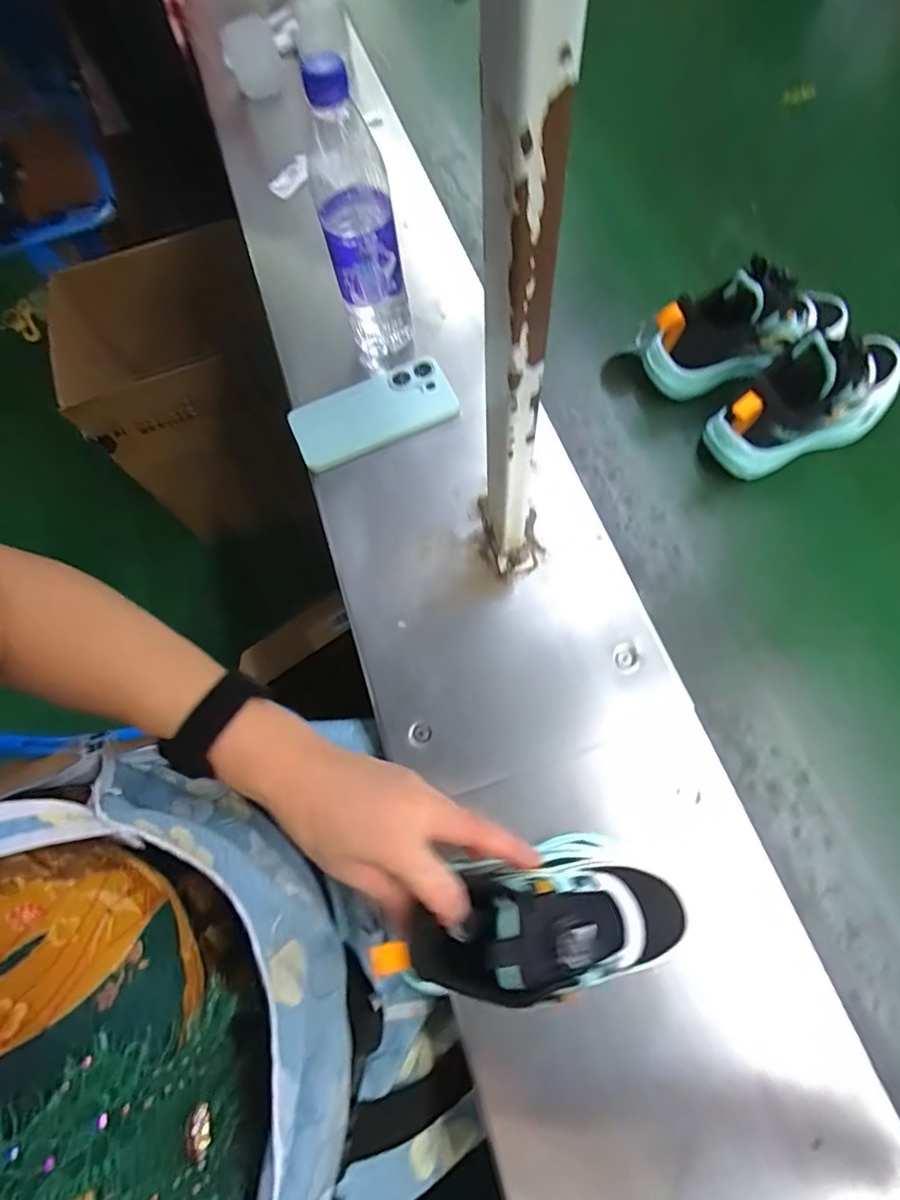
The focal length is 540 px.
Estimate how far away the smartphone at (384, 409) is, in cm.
53.9
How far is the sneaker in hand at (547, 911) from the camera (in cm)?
31.7
